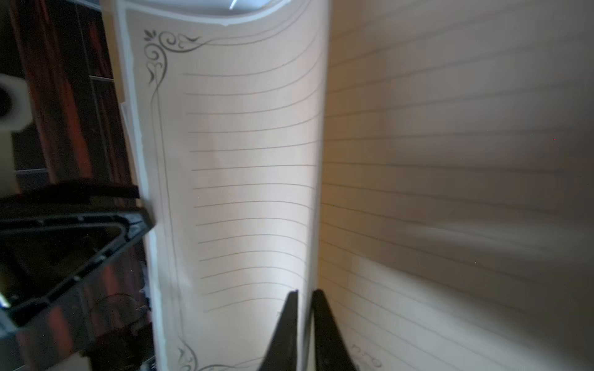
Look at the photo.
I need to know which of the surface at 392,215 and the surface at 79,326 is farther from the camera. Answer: surface at 79,326
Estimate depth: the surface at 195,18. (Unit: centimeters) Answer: 12.3
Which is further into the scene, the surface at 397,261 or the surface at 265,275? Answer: surface at 265,275
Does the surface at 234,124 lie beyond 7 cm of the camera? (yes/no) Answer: yes
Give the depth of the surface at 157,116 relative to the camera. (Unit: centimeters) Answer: 12.6
